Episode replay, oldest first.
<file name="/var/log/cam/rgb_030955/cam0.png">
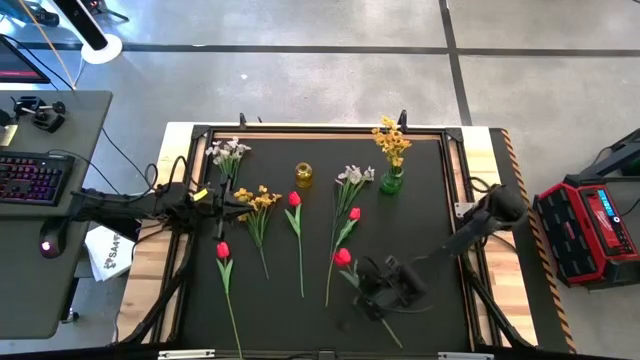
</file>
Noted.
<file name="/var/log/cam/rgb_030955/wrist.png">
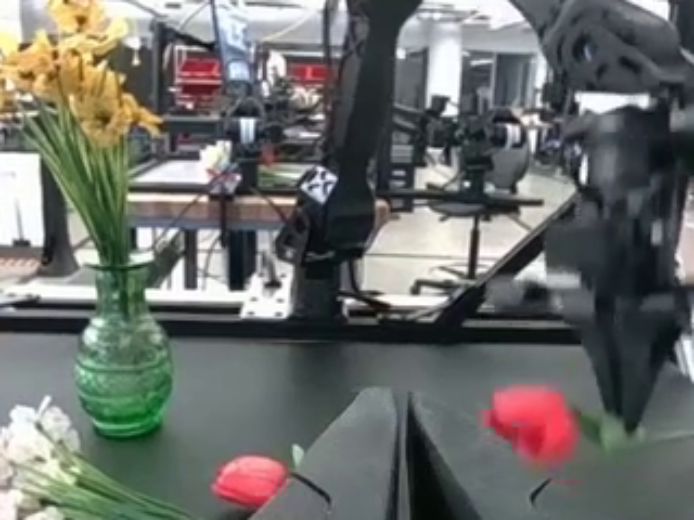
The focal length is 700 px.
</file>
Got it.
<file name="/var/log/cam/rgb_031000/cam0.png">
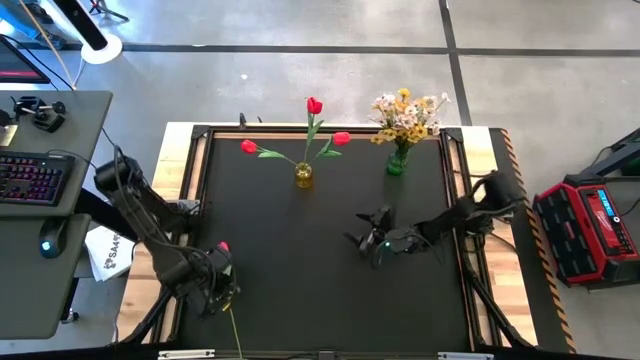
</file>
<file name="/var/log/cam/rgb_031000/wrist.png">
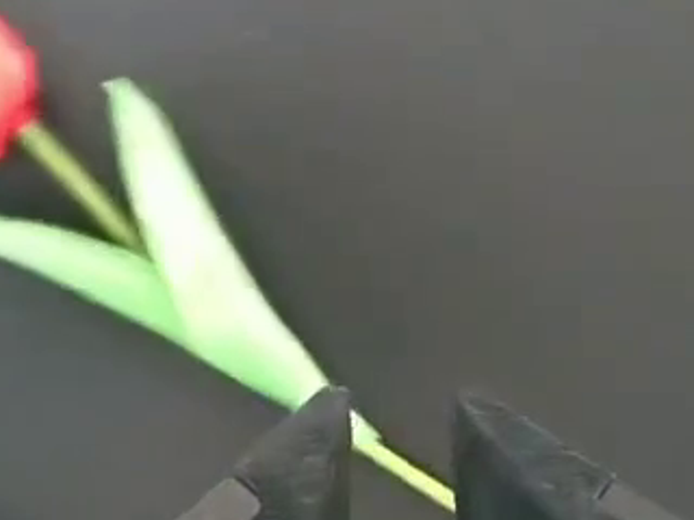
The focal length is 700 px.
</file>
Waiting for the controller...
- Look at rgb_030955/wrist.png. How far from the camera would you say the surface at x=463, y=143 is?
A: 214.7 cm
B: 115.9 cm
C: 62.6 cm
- A
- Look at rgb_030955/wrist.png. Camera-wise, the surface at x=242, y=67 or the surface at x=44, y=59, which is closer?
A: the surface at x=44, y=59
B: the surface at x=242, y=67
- A
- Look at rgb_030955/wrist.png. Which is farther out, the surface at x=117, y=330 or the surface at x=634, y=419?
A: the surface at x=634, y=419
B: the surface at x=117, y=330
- B
